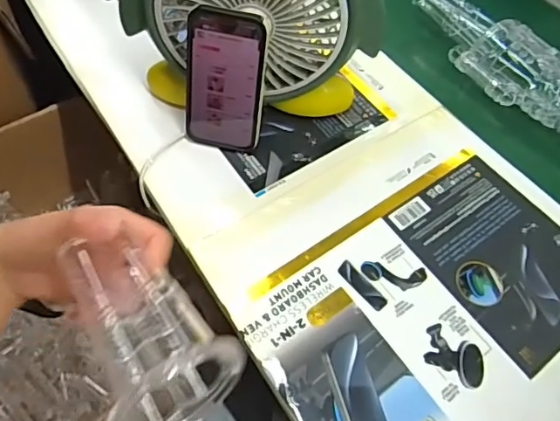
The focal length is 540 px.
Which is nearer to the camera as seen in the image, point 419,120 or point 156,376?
point 156,376

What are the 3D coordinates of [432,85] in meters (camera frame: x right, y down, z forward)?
(0.200, -0.165, 0.677)

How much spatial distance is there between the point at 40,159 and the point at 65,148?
0.070m

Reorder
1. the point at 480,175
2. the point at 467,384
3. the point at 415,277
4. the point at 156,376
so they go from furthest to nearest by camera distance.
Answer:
the point at 480,175
the point at 415,277
the point at 467,384
the point at 156,376

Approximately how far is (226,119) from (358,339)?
0.799ft

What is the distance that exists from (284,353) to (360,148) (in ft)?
0.770

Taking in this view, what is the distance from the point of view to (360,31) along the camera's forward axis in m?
0.515

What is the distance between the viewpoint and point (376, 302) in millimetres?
493

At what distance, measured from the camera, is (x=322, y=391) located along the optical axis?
1.486 feet

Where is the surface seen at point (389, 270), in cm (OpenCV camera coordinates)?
(10.2, 5.2, 50.9)

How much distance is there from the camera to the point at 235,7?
0.481 metres

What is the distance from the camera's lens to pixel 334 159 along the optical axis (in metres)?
0.575

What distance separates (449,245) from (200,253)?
23.8cm

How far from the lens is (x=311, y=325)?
48.0cm

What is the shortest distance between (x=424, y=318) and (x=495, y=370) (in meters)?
0.069

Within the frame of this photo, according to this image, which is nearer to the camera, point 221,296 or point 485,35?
point 221,296

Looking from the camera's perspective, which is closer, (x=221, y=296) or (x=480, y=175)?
(x=221, y=296)

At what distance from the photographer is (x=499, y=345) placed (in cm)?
47.8

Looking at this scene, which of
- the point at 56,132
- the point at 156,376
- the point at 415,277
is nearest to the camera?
the point at 156,376

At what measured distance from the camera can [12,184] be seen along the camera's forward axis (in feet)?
2.541

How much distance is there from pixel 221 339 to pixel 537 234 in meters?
0.366

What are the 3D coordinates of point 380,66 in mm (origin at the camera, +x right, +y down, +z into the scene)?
(126, -179, 642)

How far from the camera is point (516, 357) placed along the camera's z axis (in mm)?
475
